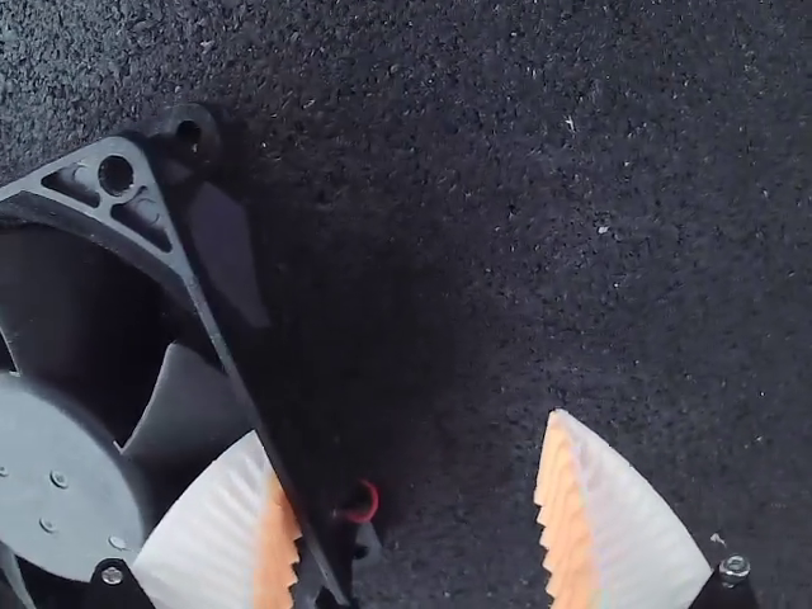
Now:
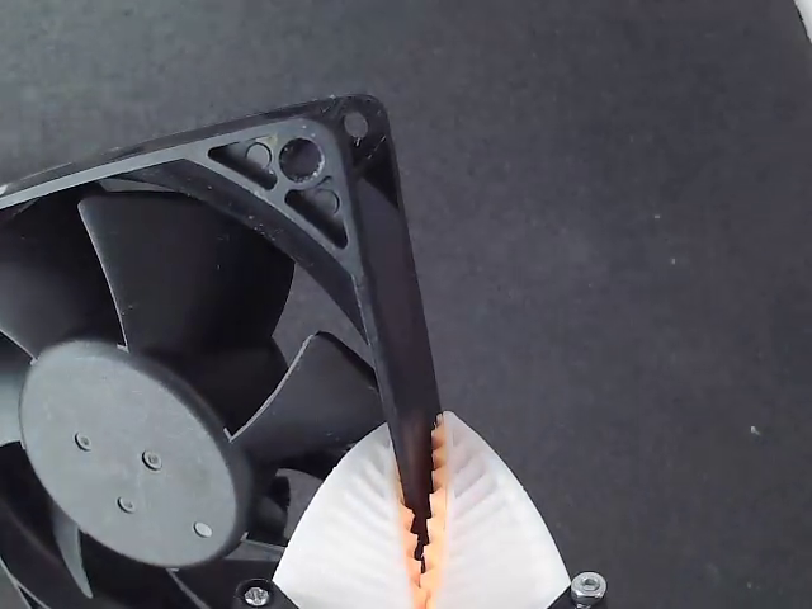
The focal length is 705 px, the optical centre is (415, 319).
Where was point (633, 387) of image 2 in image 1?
[473, 483]
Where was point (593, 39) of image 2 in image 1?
out of view
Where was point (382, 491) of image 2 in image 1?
moved
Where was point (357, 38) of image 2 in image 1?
out of view
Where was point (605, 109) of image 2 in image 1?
out of view
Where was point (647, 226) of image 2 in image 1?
[528, 136]
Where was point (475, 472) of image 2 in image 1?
moved
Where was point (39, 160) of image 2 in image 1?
out of view
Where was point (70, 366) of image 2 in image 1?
out of view
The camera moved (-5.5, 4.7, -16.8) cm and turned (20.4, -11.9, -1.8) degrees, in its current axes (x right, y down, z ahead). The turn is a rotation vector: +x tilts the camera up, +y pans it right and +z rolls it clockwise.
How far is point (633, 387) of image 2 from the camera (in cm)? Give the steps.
Match in image 1: (473, 483)
Lens distortion: too large to triangulate
Depth ≈ 27.5 cm
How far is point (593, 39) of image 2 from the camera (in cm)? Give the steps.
Match in image 1: out of view, so can't triangulate
Depth ≈ 25.9 cm
